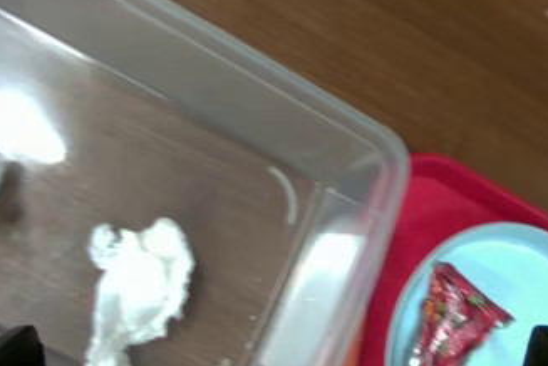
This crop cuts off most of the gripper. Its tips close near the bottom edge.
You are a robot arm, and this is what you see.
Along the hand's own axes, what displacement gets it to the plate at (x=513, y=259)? You'd move 0.157 m to the right, 0.156 m down and 0.240 m forward.
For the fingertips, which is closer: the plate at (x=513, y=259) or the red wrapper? The closer one is the red wrapper.
